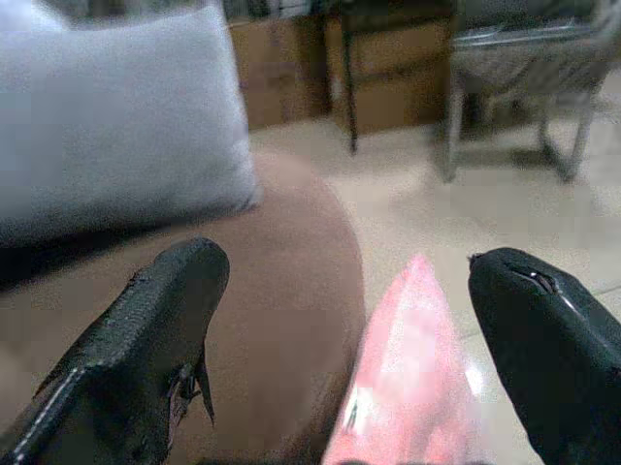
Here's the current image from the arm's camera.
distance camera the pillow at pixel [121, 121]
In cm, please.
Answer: 40.4 cm from the camera.
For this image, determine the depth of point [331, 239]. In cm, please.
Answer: Somewhere near 45.5 cm.
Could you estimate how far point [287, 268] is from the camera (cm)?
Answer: Around 39.8 cm.
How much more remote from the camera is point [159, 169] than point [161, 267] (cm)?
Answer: My estimate is 34.0 cm.
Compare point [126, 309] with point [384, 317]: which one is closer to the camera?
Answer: Point [126, 309] is closer.
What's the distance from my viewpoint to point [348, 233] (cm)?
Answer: 48.6 cm, roughly.
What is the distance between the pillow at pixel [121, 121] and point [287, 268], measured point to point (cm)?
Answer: Best guess: 22.7 cm.
